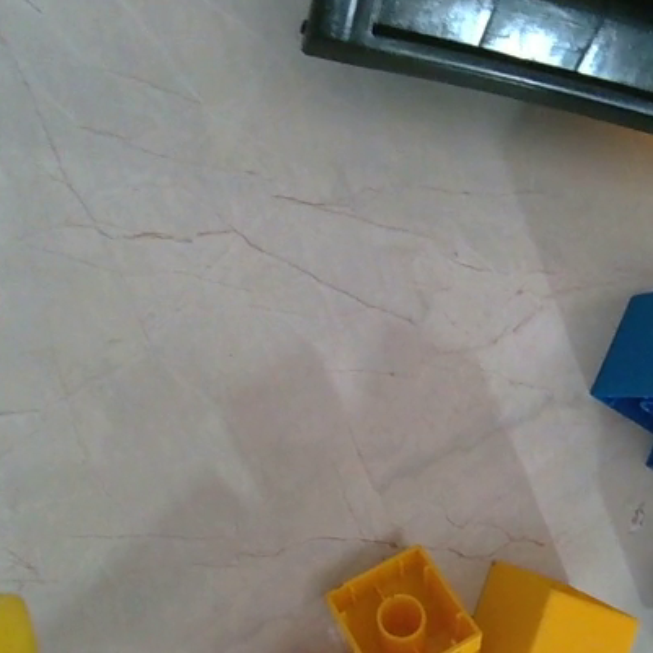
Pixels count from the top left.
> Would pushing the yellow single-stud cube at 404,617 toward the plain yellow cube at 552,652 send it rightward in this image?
Yes.
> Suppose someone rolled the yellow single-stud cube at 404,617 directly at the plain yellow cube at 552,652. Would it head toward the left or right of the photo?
Right.
